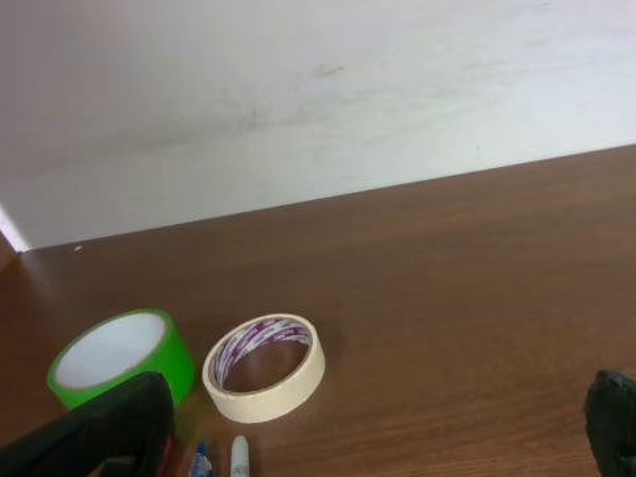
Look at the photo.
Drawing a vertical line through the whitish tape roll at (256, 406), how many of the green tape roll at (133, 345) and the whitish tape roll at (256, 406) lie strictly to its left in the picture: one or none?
one

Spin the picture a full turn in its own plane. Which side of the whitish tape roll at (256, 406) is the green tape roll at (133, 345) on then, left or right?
left

